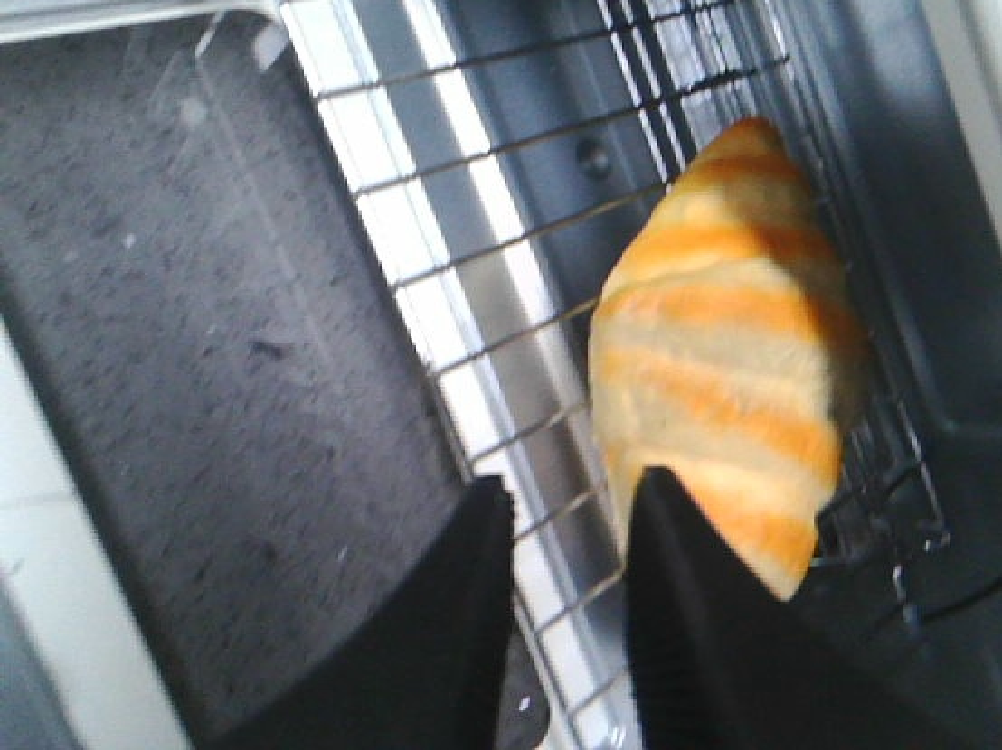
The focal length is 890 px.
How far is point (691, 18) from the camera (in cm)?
33.5
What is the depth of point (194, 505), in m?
0.24
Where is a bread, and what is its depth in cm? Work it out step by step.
Pixel: (726, 333)
Opposite edges: (601, 302), (856, 387)
Size in pixels = √((856 - 601)² + (387 - 302)²) = 269 px
Actual size ≈ 6.3 cm
Distance from the camera = focal length × actual size / size in pixels = 890 × 6.3 / 269 = 20.8 cm
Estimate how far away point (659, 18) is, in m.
0.32
